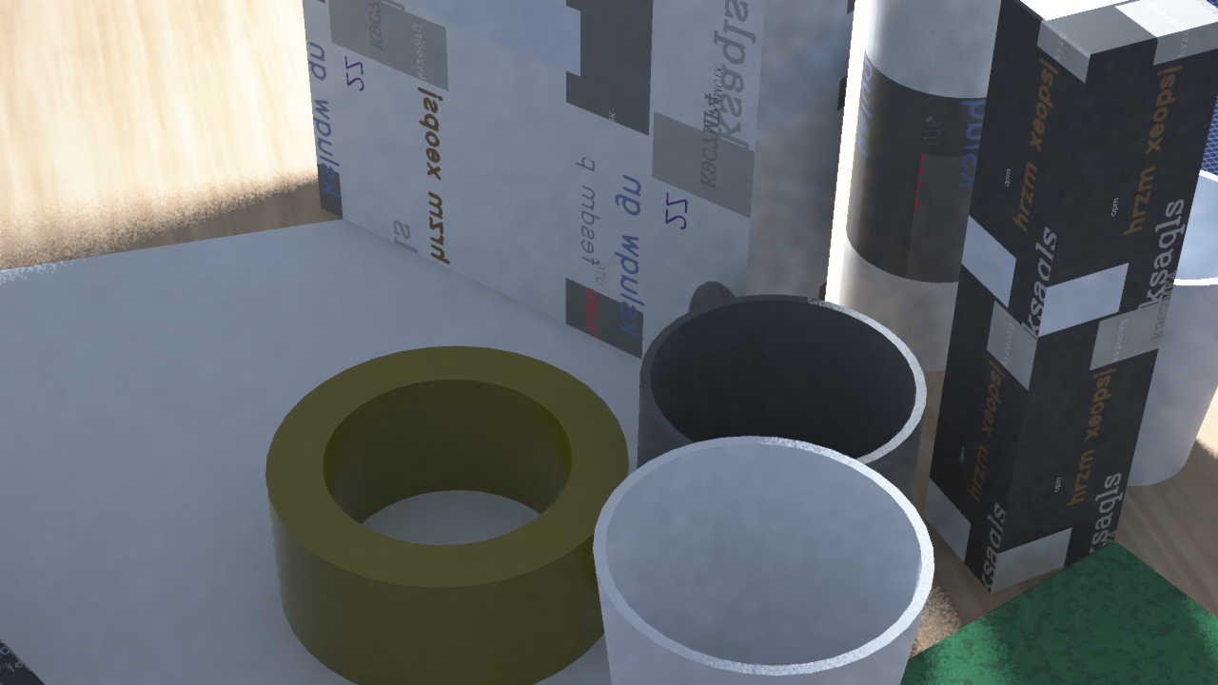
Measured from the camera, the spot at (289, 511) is 600 mm away.
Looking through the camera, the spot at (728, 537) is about 542 mm away.
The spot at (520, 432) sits 654 mm from the camera.
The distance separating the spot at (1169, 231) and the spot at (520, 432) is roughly 212 mm.
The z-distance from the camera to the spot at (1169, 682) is 582 mm.
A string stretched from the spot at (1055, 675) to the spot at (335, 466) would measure 227 mm.
